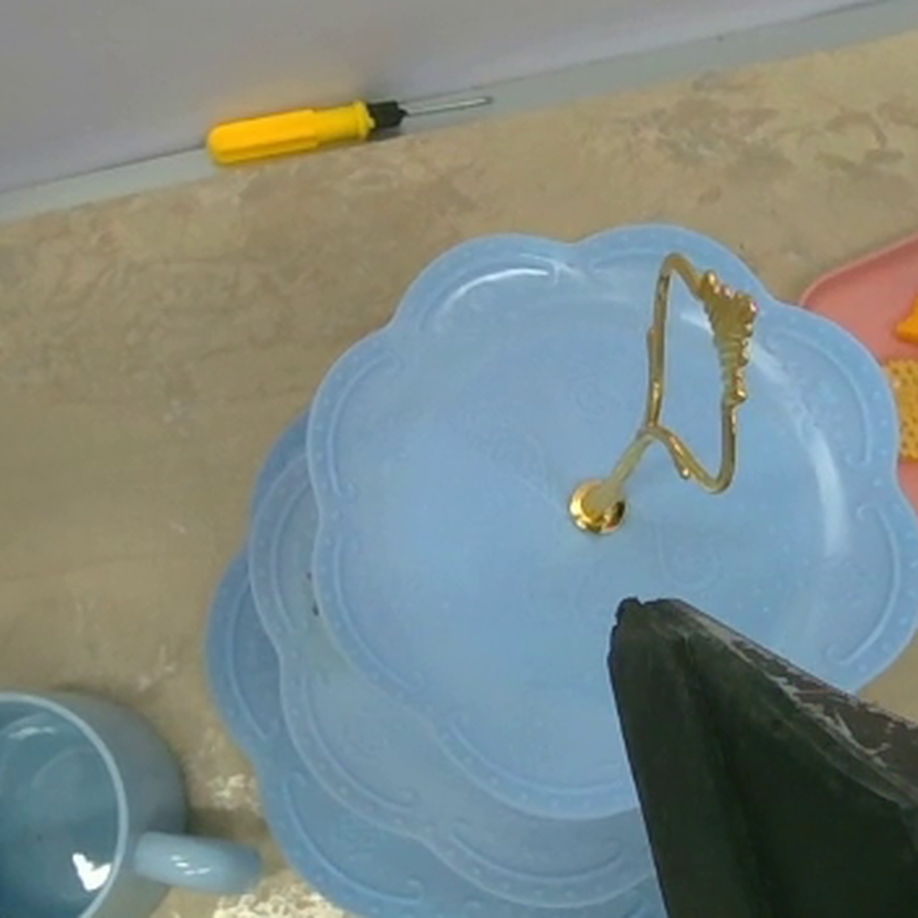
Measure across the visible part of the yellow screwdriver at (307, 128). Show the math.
Physical size: about 14.8 cm
Opposite edges: (207, 147), (487, 96)
Size in pixels = sqrt((487 - 207)^2 + (147 - 96)^2) = 285 px
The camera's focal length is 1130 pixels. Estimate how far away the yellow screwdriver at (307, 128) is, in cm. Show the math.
Distance = focal length * physical size / size in pixels = 1130 * 14.8 / 285 = 58.7 cm
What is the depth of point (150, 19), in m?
0.496
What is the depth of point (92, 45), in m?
0.504
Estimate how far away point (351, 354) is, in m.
0.305
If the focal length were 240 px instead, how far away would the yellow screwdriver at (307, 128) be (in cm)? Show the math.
Distance = focal length * physical size / size in pixels = 240 * 14.8 / 285 = 12.5 cm
